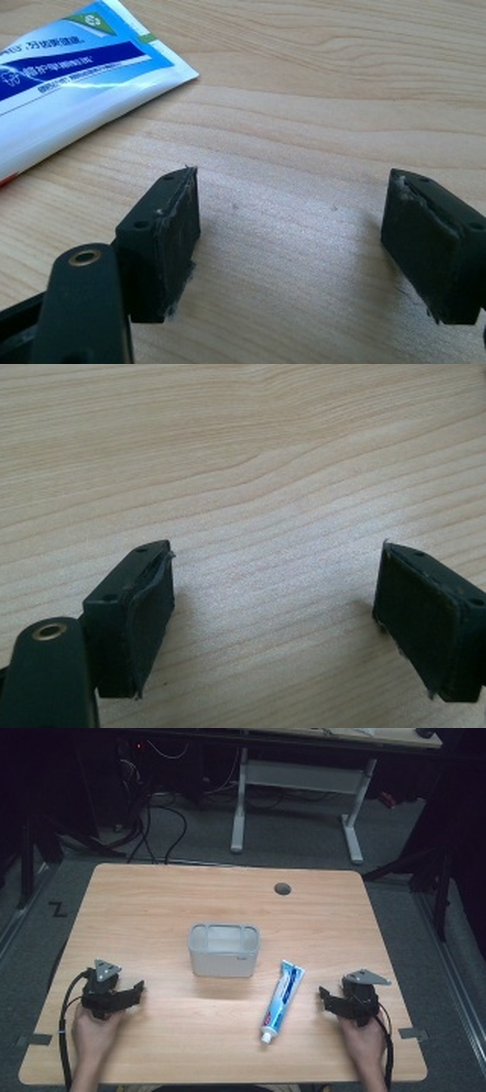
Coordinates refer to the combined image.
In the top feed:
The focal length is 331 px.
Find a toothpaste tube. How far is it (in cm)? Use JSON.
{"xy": [35, 84], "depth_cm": 11.0}
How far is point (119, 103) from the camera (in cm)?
12.3
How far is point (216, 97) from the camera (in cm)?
13.6
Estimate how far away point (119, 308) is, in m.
0.05
